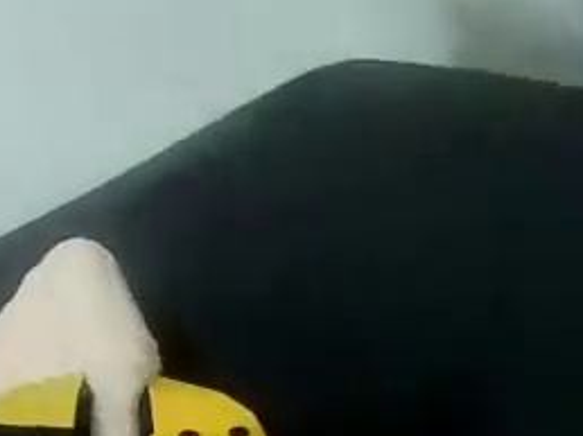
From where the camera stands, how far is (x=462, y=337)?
164 mm

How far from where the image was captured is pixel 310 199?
0.921ft

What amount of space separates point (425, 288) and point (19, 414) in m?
0.156

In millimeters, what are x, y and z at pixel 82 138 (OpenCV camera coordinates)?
(-197, -75, 418)

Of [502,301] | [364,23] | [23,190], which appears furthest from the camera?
[364,23]

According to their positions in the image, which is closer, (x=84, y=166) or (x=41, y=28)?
(x=41, y=28)

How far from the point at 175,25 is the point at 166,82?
5.6cm

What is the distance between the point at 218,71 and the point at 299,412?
0.370m

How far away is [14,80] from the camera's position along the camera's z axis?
1.209 feet

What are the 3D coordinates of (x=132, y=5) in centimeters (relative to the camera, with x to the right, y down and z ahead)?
(-14.0, -19.8, 39.3)

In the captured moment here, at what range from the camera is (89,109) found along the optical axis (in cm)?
41.1

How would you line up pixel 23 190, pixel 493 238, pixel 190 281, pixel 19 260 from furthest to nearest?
pixel 23 190
pixel 19 260
pixel 190 281
pixel 493 238

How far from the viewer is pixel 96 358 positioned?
0.115m

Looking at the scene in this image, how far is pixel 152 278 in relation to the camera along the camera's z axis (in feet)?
0.865

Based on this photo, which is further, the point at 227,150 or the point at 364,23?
the point at 364,23

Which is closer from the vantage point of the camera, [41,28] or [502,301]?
[502,301]

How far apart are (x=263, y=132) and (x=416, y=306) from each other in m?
0.247

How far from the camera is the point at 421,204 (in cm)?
23.9

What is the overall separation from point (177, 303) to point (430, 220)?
132 millimetres

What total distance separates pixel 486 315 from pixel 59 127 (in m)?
0.394

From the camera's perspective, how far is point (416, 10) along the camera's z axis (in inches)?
21.14

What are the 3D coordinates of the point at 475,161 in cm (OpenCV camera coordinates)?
(10.5, -2.7, 25.2)

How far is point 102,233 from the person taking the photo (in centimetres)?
33.5
